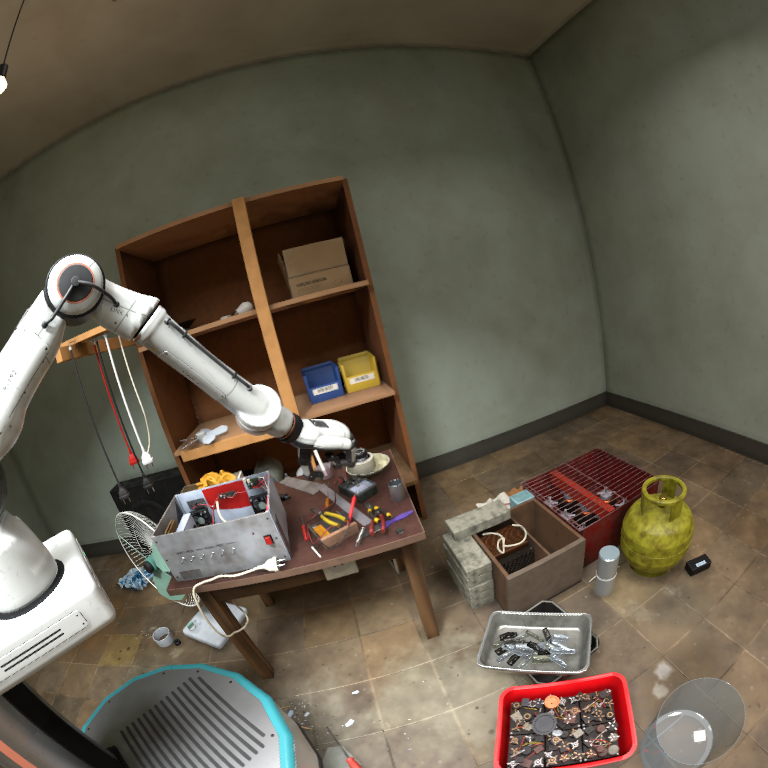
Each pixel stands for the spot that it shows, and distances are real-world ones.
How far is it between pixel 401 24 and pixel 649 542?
8.299ft

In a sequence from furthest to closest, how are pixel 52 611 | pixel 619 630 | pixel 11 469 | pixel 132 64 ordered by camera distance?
pixel 11 469 → pixel 132 64 → pixel 619 630 → pixel 52 611

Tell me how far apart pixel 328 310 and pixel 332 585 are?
121.9cm

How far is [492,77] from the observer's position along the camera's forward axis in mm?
1613

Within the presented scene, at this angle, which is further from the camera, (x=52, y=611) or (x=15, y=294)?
(x=15, y=294)

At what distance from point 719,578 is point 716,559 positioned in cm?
9.3

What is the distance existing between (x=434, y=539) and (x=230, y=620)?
35.70 inches

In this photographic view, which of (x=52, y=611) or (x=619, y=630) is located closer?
(x=52, y=611)

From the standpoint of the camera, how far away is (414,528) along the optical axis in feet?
2.565

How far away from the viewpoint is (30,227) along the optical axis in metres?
1.218

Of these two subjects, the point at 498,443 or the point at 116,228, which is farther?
the point at 498,443

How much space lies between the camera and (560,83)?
1.518 metres

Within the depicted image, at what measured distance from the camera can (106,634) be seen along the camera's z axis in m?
1.009

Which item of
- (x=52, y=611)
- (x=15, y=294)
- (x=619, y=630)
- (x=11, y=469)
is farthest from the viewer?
(x=11, y=469)

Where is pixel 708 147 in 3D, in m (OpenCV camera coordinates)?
(1.432, -1.043, 0.892)

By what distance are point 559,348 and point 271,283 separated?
1669mm

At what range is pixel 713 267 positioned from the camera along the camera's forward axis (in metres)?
1.136

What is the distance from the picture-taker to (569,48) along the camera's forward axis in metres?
1.289

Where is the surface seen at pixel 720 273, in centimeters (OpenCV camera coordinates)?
(154.8, -50.8, 110.7)

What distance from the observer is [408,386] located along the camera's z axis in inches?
73.44

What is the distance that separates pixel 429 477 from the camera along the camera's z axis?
1.963 m

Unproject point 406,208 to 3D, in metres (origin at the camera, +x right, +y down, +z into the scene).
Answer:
(0.113, -0.885, 1.687)

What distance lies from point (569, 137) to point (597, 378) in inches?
62.58
